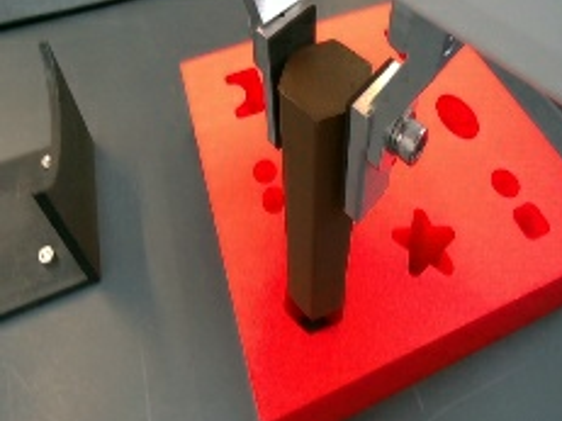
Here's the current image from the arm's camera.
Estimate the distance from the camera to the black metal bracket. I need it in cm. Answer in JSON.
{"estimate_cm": 26.9}

